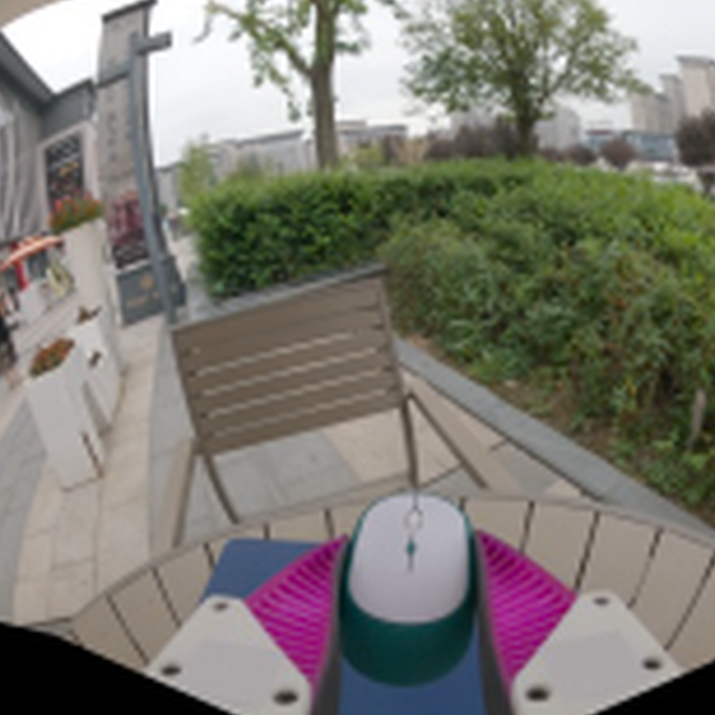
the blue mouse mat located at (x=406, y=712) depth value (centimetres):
20
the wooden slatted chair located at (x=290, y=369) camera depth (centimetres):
85
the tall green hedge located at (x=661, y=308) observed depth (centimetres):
125
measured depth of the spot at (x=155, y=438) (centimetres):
198
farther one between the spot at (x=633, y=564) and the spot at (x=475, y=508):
spot at (x=475, y=508)
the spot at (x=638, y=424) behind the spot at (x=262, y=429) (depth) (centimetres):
46
